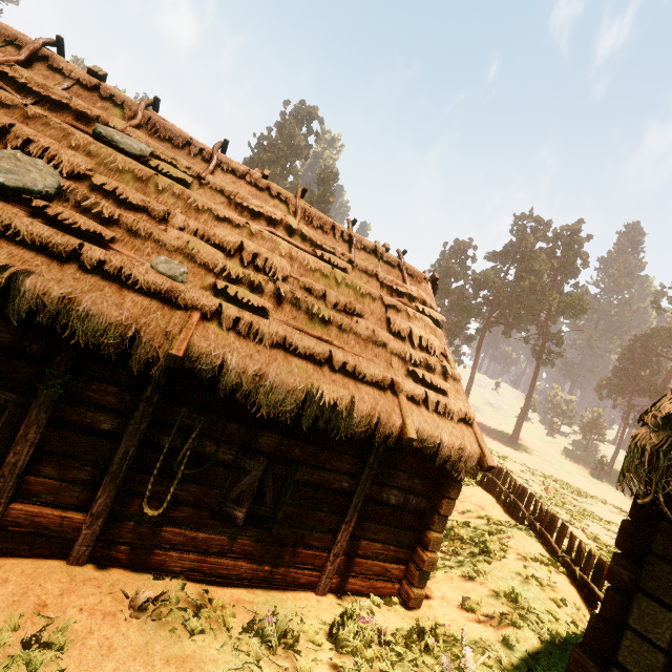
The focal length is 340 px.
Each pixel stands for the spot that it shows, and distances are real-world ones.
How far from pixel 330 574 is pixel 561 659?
3.82m

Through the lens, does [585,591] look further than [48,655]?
Yes

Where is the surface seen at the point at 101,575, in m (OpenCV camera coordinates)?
(-3.27, 3.34, 4.68)

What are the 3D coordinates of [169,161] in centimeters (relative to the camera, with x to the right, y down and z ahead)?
(-349, -367, 705)

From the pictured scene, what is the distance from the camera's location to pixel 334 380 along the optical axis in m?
5.92

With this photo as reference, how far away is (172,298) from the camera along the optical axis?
16.5ft

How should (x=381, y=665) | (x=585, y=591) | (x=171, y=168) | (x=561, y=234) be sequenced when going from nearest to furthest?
(x=381, y=665) → (x=171, y=168) → (x=585, y=591) → (x=561, y=234)

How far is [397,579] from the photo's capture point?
22.5ft

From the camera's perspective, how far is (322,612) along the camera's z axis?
574 centimetres

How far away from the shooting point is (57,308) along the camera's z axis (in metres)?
4.20

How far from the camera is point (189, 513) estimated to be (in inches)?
208

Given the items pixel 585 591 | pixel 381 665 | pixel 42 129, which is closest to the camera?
pixel 381 665

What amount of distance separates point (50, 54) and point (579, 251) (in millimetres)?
63098

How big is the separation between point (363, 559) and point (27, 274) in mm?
7127

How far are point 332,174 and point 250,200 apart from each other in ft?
194

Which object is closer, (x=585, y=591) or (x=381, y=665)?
(x=381, y=665)

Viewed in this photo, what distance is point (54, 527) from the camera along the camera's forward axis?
459cm

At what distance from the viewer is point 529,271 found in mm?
54906

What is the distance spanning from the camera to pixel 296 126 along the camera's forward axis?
209 feet

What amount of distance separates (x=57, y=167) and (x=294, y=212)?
4.93 m

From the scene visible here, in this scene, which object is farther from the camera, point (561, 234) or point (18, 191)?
point (561, 234)

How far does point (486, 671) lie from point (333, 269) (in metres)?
7.59

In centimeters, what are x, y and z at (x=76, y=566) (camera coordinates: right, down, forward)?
(-362, 321, 468)
